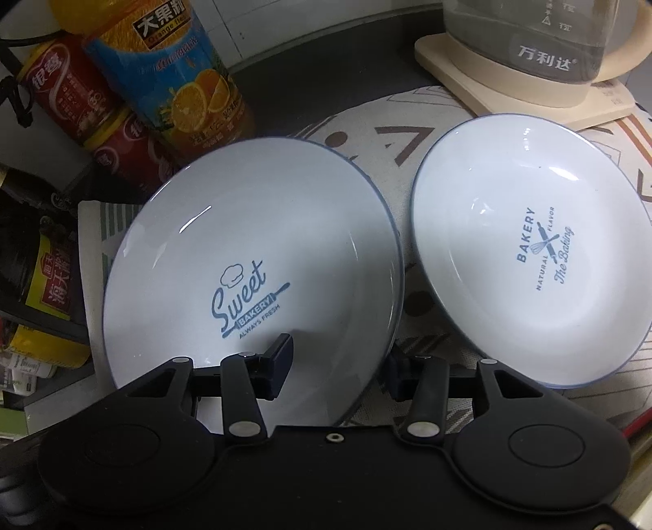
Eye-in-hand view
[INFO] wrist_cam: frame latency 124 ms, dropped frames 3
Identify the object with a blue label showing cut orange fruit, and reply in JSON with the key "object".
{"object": "orange drink bottle"}
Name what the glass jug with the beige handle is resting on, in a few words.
a beige base
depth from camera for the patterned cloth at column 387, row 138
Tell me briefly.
It's about 21.9 cm away.
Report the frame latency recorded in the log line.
The frame latency was 124 ms.
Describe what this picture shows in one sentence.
A black two-jawed gripper reaches toward two white, blue-rimmed dishes with bakery designs on a counter, with drinks and a glass jug behind them.
